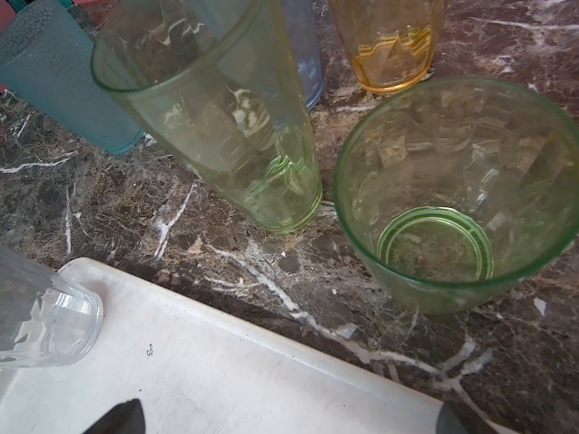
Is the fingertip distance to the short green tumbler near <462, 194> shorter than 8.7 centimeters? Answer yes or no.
no

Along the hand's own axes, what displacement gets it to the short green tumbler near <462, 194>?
9.8 centimeters right, 3.1 centimeters up, 10.7 centimeters forward

